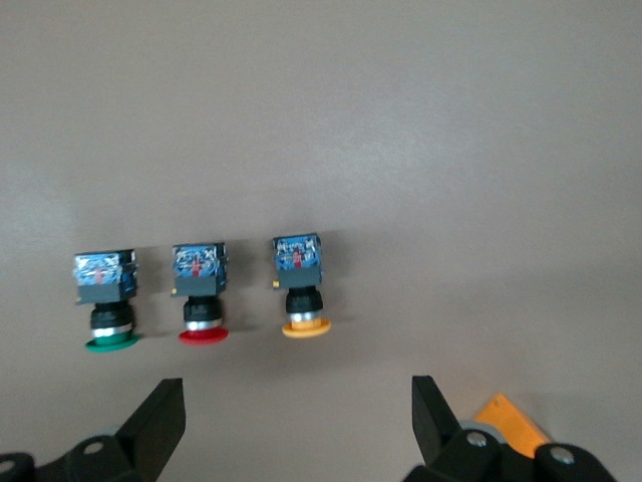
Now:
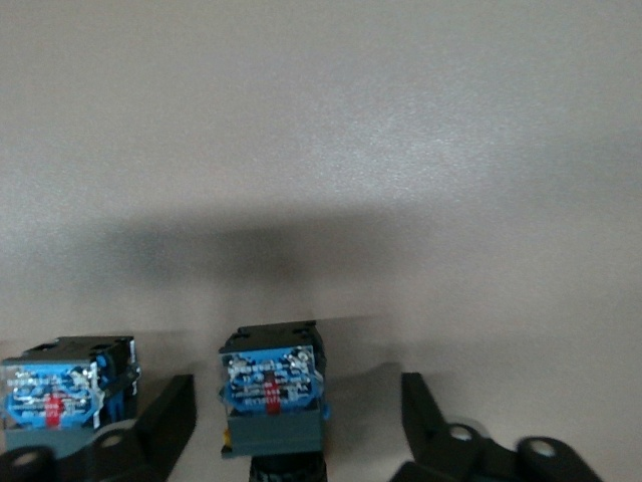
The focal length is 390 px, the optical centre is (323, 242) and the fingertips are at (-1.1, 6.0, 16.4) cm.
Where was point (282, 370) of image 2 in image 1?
[302, 246]
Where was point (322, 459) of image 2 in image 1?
[320, 295]
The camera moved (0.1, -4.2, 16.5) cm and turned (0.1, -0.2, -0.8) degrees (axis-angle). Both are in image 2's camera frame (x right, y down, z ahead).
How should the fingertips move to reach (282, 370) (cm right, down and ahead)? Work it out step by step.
Same point in image 1: (302, 246)
Lens distortion: small
Corrected for the turn = (302, 246) rotated by (-0.1, 0.2, 0.8) degrees = (303, 246)
Parallax in y = 246 - 370 = -124 px
Pixels from centre = 246 - 242 = 4 px
Depth = (focal length × move down - pixels from centre × move ahead) / parallax = (390 × (-4.2) - 4 × 16.5) / (-124) = (-1638 - 66) / (-124) = -1704 / (-124) = 13.7 cm
Right of the camera = (x - centre x) × depth / focal length = (282 - 323) × 13.7 / 390 = -1.4 cm
Down from the camera = (y - centre y) × depth / focal length = (370 - 242) × 13.7 / 390 = 4.5 cm
Offset = (right, down, depth) - fingertips = (-1.4, 4.5, 13.7) - (-1.1, 6.0, 16.4) = (-0.3, -1.5, -2.7) cm
Would the fingertips close on that exact spot? maybe
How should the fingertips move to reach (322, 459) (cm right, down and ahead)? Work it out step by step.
Same point in image 1: (320, 295)
Lens distortion: small
Corrected for the turn = (320, 295) rotated by (-0.1, 0.2, 0.8) degrees = (321, 296)
Parallax in y = 296 - 459 = -163 px
Pixels from centre = 296 - 242 = 54 px
Depth = (focal length × move down - pixels from centre × move ahead) / parallax = (390 × (-4.2) - 54 × 16.5) / (-163) = (-1638 - 891) / (-163) = -2529 / (-163) = 15.5 cm
Right of the camera = (x - centre x) × depth / focal length = (322 - 323) × 15.5 / 390 = 0.0 cm
Down from the camera = (y - centre y) × depth / focal length = (459 - 242) × 15.5 / 390 = 8.6 cm
Offset = (right, down, depth) - fingertips = (0.0, 8.6, 15.5) - (-1.1, 6.0, 16.4) = (1.1, 2.6, -0.9) cm
Would the fingertips close on that exact spot? no
